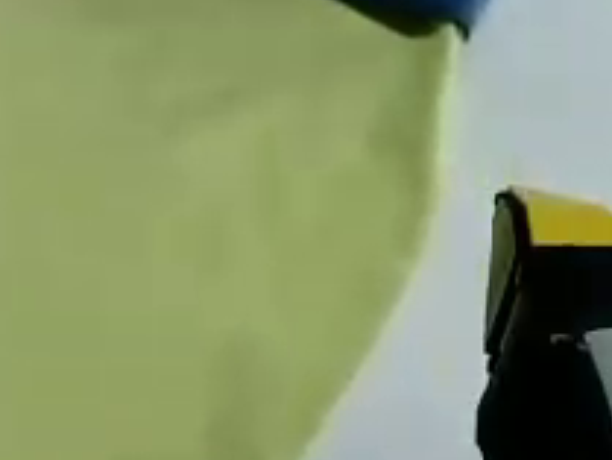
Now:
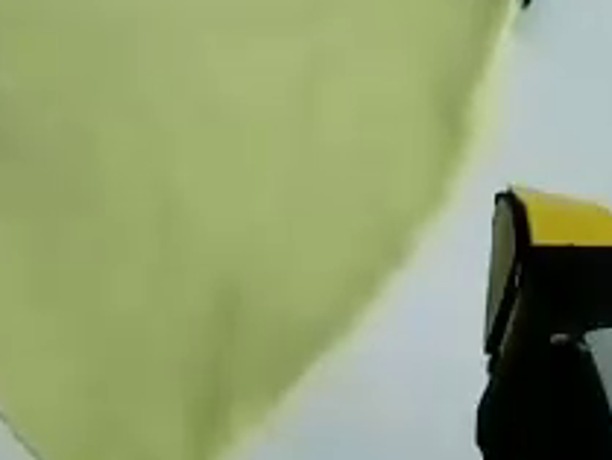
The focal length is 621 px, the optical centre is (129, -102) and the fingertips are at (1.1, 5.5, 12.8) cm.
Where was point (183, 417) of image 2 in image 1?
out of view
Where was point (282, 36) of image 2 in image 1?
[232, 116]
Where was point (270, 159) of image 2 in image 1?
[241, 238]
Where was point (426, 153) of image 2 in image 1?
[391, 208]
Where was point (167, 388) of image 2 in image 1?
out of view
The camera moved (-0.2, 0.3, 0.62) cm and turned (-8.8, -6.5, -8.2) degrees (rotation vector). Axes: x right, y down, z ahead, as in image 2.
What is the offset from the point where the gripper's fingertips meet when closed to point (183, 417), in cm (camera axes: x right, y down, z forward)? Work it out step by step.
Same point in image 1: out of view, so can't triangulate
Depth by eye ≈ 13.5 cm
Right of the camera ≈ 1.6 cm
Down from the camera ≈ 15.3 cm
Offset = (right, down, depth) − fingertips = (1.6, 15.3, 13.5) − (1.1, 5.5, 12.8) = (0.5, 9.8, 0.7) cm
Would closing now pinch that exact spot? no
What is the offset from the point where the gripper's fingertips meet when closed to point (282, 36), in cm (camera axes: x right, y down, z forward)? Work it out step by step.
Same point in image 1: (232, 116)
Lens distortion: too large to triangulate
Depth by eye ≈ 22.8 cm
Right of the camera ≈ 5.8 cm
Down from the camera ≈ 5.3 cm
Offset = (right, down, depth) − fingertips = (5.8, 5.3, 22.8) − (1.1, 5.5, 12.8) = (4.7, -0.2, 10.0) cm
Would closing now pinch that exact spot? no
